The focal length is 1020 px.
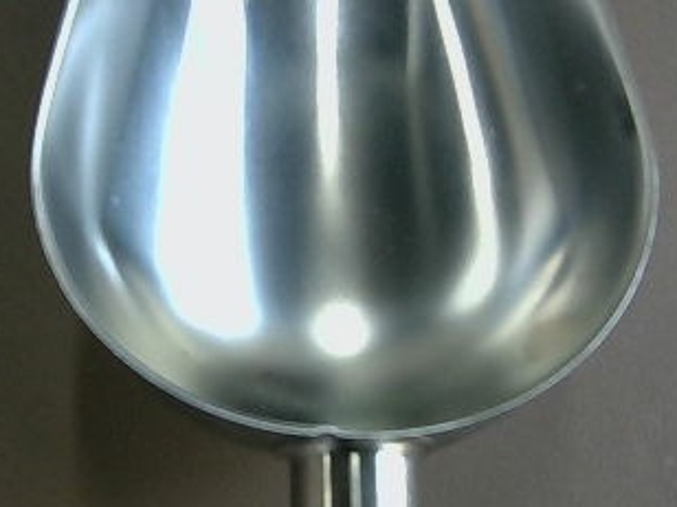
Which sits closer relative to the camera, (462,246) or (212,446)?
(462,246)

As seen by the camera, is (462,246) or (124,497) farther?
(124,497)

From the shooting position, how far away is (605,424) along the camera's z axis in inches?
8.22

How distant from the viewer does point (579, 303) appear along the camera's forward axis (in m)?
0.166

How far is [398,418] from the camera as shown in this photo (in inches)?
6.02

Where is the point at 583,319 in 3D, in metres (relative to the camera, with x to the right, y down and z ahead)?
(0.039, 0.011, 0.165)

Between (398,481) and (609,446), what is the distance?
9.2cm

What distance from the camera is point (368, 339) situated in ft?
0.540

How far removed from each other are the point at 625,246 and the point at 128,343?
8.1 cm

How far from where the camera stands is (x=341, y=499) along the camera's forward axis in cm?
12.3

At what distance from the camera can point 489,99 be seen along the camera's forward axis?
179 millimetres

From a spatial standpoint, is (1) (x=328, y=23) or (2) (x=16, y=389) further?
(2) (x=16, y=389)

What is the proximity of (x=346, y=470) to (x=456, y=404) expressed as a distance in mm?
34

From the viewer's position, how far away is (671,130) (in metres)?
0.221

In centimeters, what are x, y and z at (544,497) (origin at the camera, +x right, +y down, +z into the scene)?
(4.1, 4.9, 20.6)

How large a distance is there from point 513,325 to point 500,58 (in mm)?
49

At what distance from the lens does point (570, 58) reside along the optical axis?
184 mm

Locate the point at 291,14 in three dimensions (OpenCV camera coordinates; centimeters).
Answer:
(-0.9, -4.3, 18.4)

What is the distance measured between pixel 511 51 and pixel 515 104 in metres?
0.011

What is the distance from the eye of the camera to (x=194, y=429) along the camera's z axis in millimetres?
206
